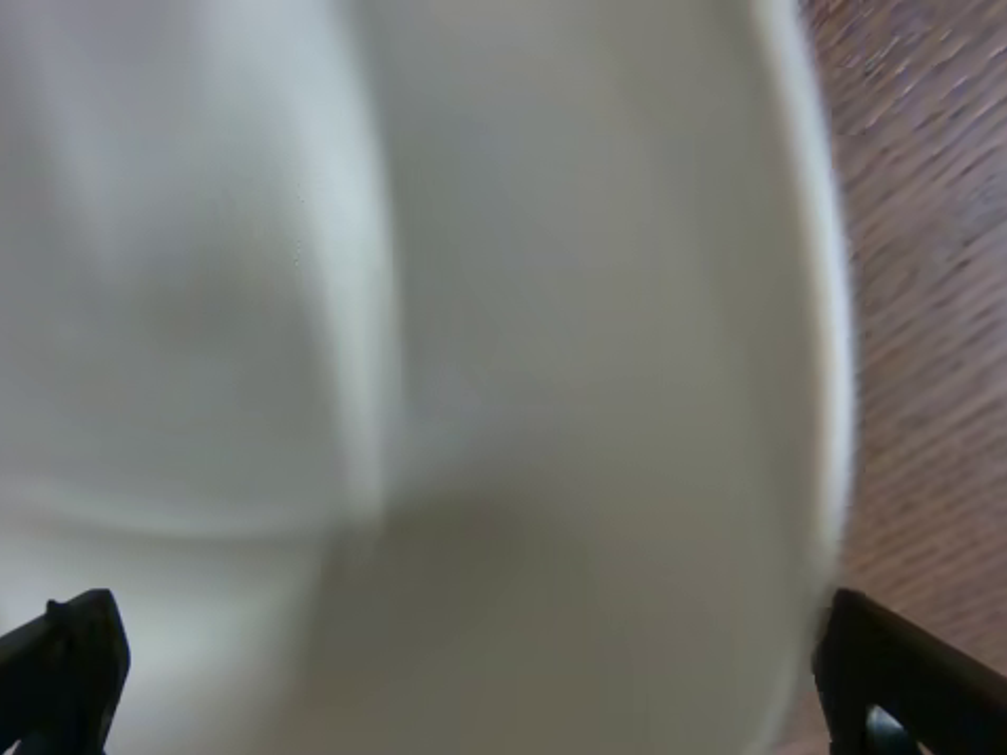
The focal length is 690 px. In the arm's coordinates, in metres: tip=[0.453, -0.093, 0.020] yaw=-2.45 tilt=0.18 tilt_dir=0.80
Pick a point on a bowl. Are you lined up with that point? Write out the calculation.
Bowl: at (313, 317)
Going straight down, the gripper lands at: (479, 521)
Offset right in the image: about -0.025 m
Offset up in the image: about 0.035 m
Image right, in the arm's axes = (cos(yaw), sin(yaw)) = (cos(-2.45), sin(-2.45)) = (-0.770, -0.638)
Image up, in the arm's axes = (-sin(yaw), cos(yaw)) = (0.638, -0.770)
Move = offset right * image right + offset up * image up = -0.025 * (-0.770, -0.638) + 0.035 * (0.638, -0.770) = (0.042, -0.011) m
Goal = tip + move = (0.453, -0.093) + (0.042, -0.011) = (0.495, -0.104) m
Length of the move = sqrt(0.042^2 + (-0.011)^2) = 0.043 m
Lined up (within 0.02 m)? 0.043 >= 0.02, so no
